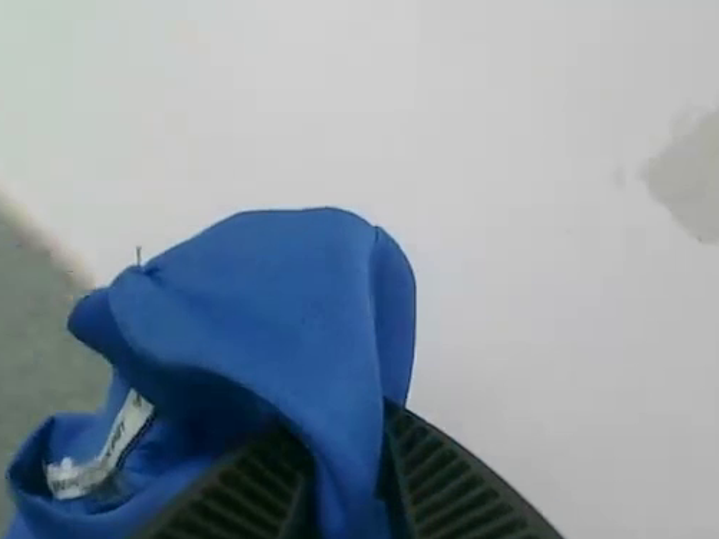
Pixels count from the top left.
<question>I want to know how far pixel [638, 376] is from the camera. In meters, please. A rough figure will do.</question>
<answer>0.39</answer>
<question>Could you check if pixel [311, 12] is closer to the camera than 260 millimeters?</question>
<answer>No.</answer>
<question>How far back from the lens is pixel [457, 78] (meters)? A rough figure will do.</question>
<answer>0.41</answer>
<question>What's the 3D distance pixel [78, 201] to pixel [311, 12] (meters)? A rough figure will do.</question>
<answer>0.25</answer>
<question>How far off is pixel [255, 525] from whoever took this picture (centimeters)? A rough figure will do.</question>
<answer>9</answer>
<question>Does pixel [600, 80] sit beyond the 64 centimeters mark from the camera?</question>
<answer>No.</answer>
